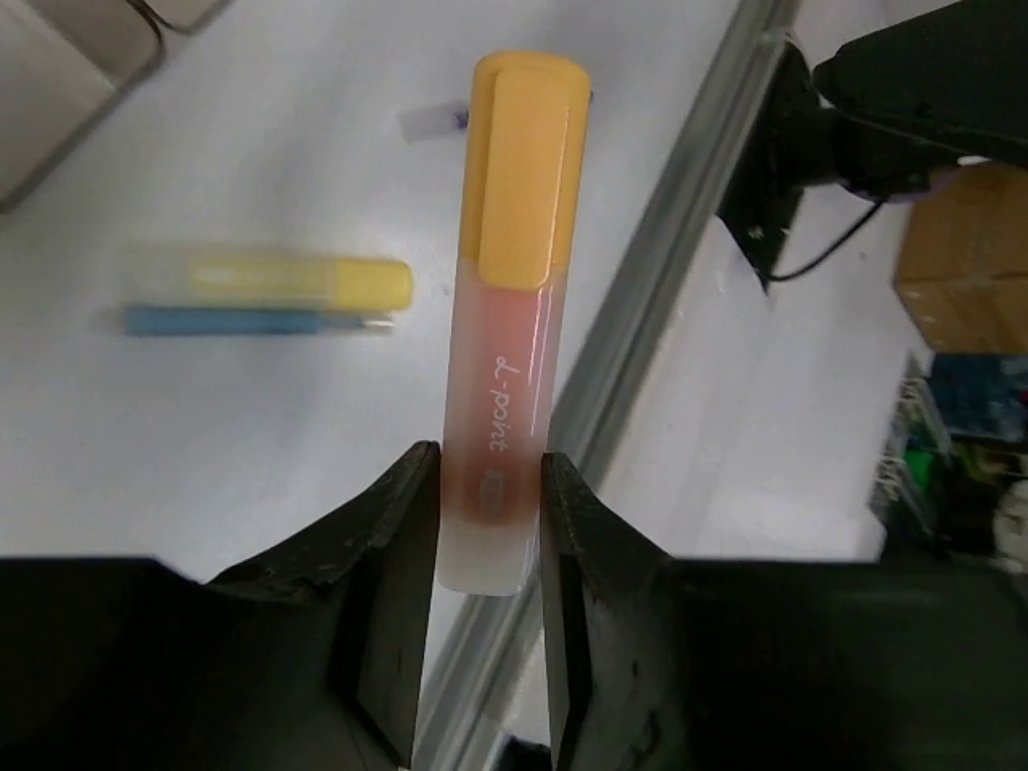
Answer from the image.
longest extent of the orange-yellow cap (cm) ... 4.6
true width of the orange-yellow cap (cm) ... 2.3
